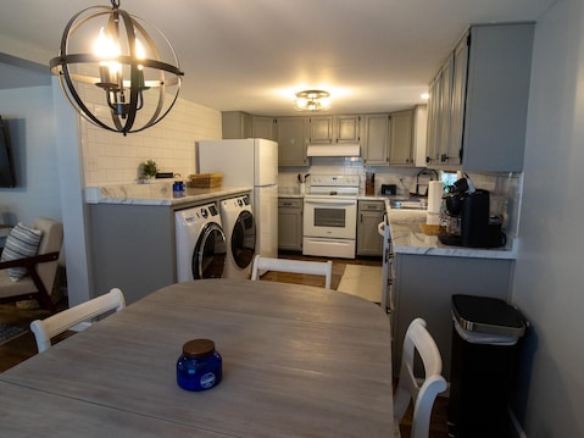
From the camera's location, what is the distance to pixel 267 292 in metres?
1.69

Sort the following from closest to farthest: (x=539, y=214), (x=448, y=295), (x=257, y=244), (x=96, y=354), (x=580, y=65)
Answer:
(x=96, y=354) < (x=580, y=65) < (x=539, y=214) < (x=448, y=295) < (x=257, y=244)

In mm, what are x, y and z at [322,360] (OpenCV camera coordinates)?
(91, 435, 1117)

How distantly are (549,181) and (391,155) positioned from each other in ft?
12.1

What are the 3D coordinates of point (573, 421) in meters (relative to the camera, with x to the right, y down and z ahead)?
(1.06, 0.76, 1.43)

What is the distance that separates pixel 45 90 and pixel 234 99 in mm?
1946

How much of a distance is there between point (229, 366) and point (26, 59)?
8.28 feet

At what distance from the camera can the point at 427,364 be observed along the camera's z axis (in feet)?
3.56

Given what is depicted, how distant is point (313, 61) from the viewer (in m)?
2.76

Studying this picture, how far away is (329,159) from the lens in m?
5.78

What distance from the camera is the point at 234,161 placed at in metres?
4.49

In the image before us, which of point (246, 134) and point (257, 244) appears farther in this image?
point (246, 134)

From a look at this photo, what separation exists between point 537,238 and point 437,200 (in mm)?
1766

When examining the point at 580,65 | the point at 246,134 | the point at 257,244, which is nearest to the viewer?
the point at 580,65

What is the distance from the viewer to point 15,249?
2.83m

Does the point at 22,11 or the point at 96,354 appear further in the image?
the point at 22,11

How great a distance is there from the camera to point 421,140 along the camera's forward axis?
4.81m

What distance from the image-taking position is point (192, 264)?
2.95 meters

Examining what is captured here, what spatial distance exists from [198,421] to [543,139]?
75.5 inches

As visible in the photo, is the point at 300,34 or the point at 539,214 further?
the point at 300,34

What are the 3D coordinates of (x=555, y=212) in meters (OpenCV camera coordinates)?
(1.14, -0.03, 1.64)

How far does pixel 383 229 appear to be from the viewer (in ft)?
11.9

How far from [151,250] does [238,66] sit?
1627 mm
